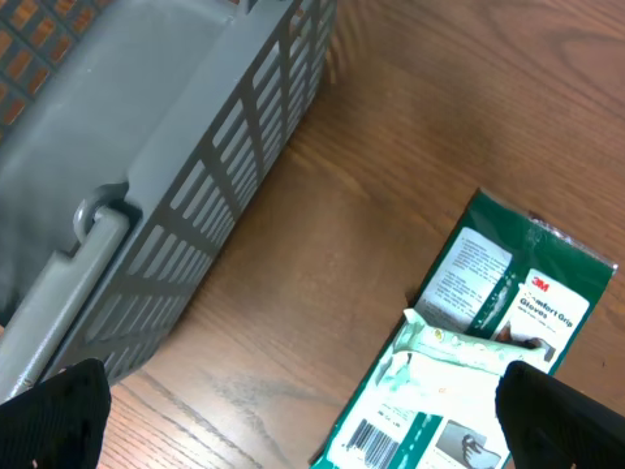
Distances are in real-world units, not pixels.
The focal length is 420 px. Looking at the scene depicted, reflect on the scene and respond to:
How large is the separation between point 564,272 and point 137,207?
383 mm

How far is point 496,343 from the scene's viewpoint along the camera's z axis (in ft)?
1.172

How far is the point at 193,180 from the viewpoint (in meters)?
0.194

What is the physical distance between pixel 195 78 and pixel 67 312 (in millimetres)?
87

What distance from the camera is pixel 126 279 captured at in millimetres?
178

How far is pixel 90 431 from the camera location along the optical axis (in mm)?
90

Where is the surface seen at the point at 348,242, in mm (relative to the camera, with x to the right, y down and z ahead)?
(34, 8, 406)

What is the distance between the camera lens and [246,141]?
247 mm

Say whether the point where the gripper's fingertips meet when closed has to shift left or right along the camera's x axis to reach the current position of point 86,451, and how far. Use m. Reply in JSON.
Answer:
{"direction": "left", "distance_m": 0.044}

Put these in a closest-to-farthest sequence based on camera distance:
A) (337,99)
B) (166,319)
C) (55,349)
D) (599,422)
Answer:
(599,422)
(55,349)
(166,319)
(337,99)

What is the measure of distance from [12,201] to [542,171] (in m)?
0.514

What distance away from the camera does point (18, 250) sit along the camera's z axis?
1.255ft

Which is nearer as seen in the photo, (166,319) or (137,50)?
(166,319)

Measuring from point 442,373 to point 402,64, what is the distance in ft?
1.007

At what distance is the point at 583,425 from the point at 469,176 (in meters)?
0.378

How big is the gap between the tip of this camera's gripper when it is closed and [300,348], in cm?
30.0

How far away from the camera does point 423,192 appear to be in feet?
1.365

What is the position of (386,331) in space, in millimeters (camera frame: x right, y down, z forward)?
(67, 89, 389)

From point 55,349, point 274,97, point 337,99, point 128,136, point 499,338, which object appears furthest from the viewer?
point 337,99

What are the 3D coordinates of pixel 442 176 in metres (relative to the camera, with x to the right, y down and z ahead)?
(0.127, -0.057, 0.419)

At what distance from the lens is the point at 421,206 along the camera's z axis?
0.413 meters

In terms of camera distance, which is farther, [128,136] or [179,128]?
[128,136]

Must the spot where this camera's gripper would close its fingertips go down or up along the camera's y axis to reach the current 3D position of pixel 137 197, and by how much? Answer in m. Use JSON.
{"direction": "up", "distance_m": 0.046}

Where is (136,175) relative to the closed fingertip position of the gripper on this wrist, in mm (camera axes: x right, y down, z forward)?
(-55, -54, 44)

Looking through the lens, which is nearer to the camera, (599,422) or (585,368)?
(599,422)

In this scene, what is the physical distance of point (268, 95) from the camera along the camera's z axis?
0.241 m

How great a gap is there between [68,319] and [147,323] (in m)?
0.137
